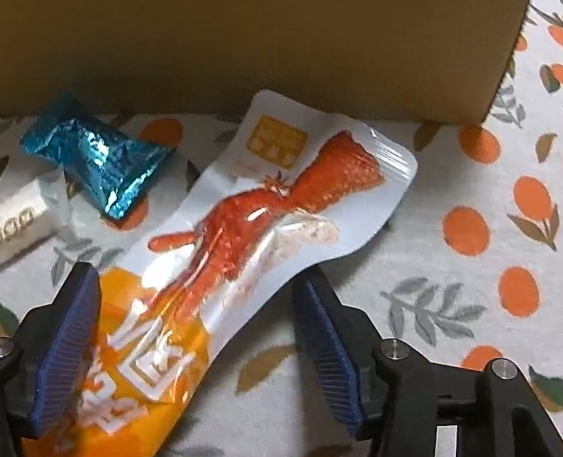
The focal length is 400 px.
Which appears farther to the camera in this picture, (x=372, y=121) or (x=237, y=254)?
(x=372, y=121)

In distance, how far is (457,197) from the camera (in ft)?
0.481

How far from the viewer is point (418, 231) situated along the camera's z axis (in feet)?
0.462

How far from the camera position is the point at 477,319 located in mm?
124

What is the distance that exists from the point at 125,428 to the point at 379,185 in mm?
106

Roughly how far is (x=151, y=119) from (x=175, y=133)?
0.016 m

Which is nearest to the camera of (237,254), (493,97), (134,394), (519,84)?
(134,394)

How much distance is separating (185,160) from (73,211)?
0.052 metres

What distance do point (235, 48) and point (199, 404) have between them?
123 millimetres

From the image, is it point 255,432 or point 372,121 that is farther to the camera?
point 372,121

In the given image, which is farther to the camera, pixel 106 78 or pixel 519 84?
pixel 519 84

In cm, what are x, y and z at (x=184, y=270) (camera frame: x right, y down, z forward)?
(-3.0, 1.4, 12.3)

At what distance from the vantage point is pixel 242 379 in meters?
0.118

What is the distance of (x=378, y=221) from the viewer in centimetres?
12.6

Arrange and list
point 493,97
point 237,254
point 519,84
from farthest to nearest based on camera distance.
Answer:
1. point 519,84
2. point 493,97
3. point 237,254

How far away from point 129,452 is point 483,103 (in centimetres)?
17.9

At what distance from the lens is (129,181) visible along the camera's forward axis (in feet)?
0.483

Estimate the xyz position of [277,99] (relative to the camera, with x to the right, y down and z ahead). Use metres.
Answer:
(-0.001, -0.049, 0.146)

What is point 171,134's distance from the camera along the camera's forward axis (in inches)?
6.54

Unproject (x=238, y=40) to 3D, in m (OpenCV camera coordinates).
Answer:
(-0.014, -0.067, 0.131)

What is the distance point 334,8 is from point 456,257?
9.5 centimetres

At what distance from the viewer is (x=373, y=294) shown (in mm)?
130

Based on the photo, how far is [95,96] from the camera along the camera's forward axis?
162mm
